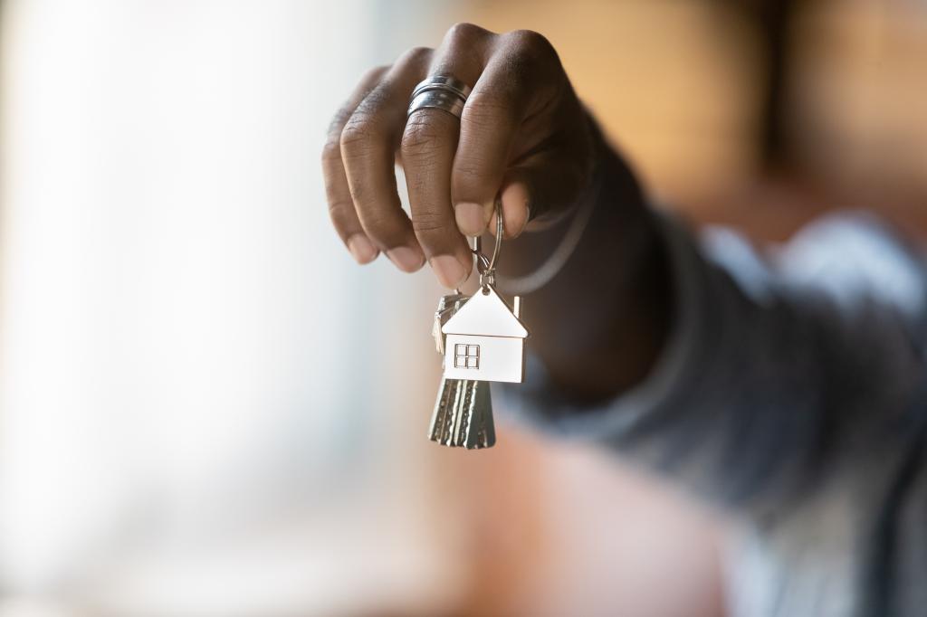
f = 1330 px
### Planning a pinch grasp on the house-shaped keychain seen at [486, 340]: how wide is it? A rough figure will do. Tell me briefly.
Roughly 28mm.

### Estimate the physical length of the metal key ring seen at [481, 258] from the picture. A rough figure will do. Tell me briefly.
That's around 31mm.

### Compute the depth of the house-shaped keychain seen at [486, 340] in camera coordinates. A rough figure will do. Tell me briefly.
Depth: 445mm.

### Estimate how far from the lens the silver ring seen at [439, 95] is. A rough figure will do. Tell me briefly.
It's 442mm away.

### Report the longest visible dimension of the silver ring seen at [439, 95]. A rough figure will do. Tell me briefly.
About 21mm.

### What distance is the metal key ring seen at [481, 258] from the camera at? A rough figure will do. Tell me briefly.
Its depth is about 464mm.

